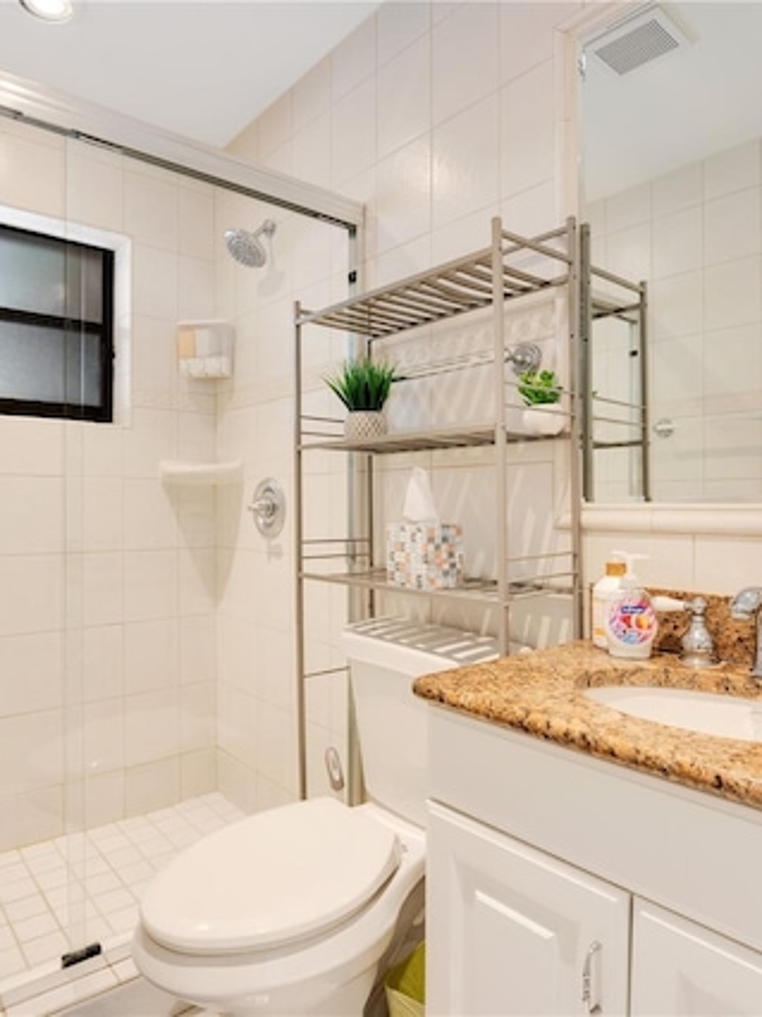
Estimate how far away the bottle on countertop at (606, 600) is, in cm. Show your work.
Edge pixels: (620, 553), (596, 646)
Real span ≈ 16.4 cm
Apparent span = √((620 - 596)² + (646 - 553)²) = 96 px
Focal length ≈ 660 px
Distance from the camera = focal length · real span / apparent span = 660 · 16.4 / 96 = 112.7 cm
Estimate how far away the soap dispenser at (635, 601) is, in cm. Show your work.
Edge pixels: (638, 557), (619, 658)
Real span ≈ 16.7 cm
Apparent span = √((638 - 619)² + (658 - 557)²) = 103 px
Distance from the camera = focal length · real span / apparent span = 660 · 16.7 / 103 = 107.0 cm
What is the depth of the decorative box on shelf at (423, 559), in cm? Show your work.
Edge pixels: (386, 555), (461, 555)
Real span ≈ 16.0 cm
Apparent span = 461 - 386 = 75 px
Distance from the camera = focal length · real span / apparent span = 660 · 16.0 / 75 = 140.8 cm
